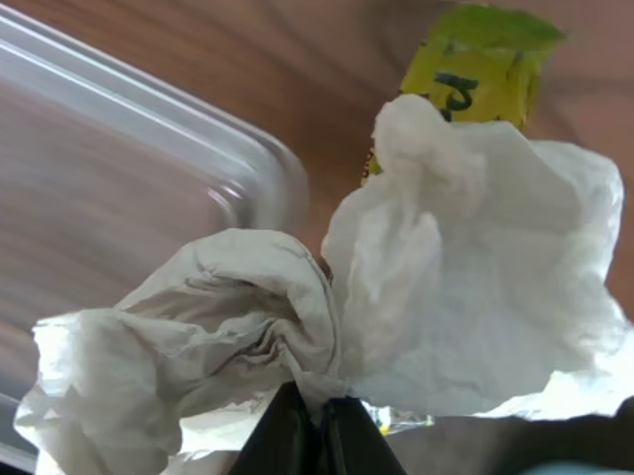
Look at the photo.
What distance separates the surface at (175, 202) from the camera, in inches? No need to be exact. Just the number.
10
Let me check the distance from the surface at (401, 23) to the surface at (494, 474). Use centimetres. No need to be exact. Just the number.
26
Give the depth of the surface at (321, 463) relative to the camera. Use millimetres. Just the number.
81
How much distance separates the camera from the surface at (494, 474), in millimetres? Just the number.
279
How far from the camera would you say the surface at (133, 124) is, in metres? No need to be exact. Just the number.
0.26
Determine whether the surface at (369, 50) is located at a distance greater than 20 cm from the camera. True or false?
True.
